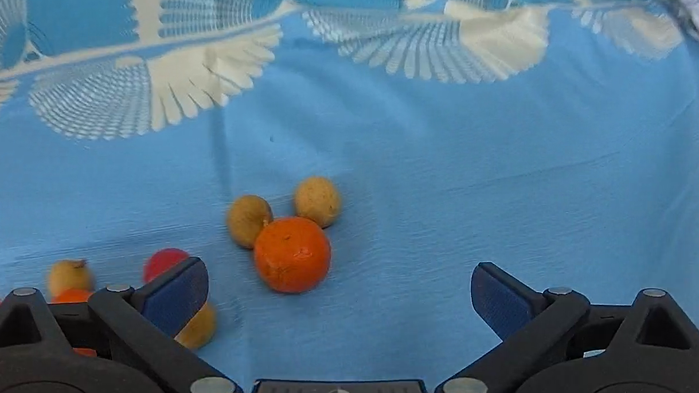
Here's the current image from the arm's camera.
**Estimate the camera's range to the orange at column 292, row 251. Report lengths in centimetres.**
Approx. 19.5 cm.

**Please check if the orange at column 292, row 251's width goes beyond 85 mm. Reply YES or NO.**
NO.

